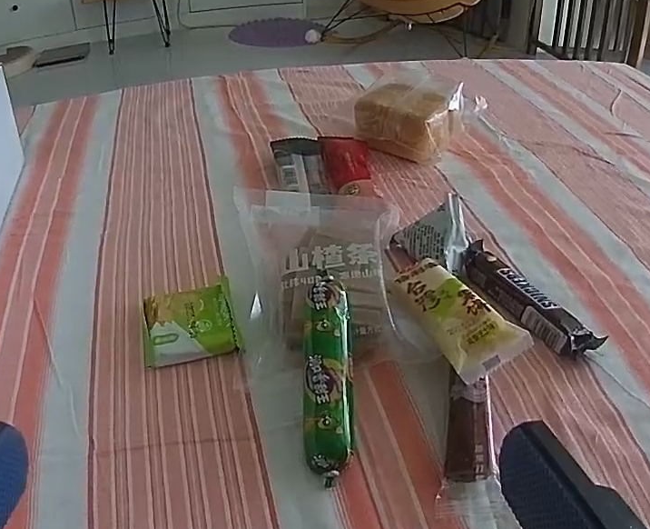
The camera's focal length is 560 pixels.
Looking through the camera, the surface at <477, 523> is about 0.224 metres away.
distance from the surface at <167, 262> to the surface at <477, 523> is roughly 0.249 metres
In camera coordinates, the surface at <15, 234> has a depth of 0.378 metres.
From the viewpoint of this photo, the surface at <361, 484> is 0.240 metres away.
